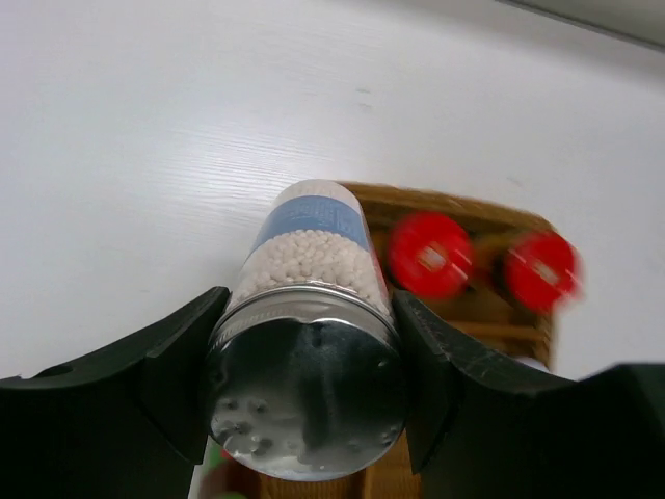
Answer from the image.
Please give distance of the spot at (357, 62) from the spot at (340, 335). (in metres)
0.417 m
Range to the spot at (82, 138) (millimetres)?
388 mm
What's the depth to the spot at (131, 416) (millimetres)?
76 mm
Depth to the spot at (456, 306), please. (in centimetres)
46.3 cm
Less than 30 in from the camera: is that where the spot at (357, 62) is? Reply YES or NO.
YES
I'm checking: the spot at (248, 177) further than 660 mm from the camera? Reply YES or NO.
NO
